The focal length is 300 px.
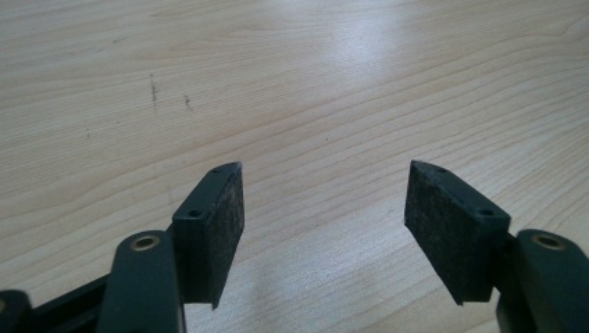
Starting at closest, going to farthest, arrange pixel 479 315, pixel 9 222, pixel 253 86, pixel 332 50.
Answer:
pixel 479 315, pixel 9 222, pixel 253 86, pixel 332 50

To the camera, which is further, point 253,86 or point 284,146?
point 253,86

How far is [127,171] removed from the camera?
17.1cm

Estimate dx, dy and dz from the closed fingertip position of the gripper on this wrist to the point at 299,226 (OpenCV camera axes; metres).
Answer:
(-0.007, 0.023, 0.038)

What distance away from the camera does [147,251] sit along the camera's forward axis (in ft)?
0.210

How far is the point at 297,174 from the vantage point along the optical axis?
0.168m

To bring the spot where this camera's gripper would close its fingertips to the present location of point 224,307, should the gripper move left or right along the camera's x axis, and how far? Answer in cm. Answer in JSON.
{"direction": "left", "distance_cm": 4.0}

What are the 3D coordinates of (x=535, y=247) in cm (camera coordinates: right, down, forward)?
(5.0, 1.7, 6.2)

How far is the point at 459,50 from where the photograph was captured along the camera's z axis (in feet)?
0.742

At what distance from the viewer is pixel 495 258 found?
0.226ft

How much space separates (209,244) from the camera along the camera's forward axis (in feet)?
0.231

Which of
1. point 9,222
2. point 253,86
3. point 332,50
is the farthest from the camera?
point 332,50

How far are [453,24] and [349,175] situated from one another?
176mm

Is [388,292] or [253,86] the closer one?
[388,292]

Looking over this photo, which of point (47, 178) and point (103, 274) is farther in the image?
point (47, 178)

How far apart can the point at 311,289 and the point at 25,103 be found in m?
0.225

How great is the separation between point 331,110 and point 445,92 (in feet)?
0.260

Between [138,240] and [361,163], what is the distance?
12.9cm

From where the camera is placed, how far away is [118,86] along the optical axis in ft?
0.692

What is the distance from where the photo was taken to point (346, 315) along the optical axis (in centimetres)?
12.9

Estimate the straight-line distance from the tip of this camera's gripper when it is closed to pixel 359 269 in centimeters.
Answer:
5.2

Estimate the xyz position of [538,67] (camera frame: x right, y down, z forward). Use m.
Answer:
(0.174, -0.071, 0.214)

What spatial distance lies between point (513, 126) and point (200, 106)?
19.8cm

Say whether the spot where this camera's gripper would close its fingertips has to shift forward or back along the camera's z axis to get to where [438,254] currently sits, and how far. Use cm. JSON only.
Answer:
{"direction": "back", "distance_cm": 2.9}

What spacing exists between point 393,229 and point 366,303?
38 mm

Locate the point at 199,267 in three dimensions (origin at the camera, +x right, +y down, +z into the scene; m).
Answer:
(-0.023, 0.024, 0.071)

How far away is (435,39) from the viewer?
0.235 metres
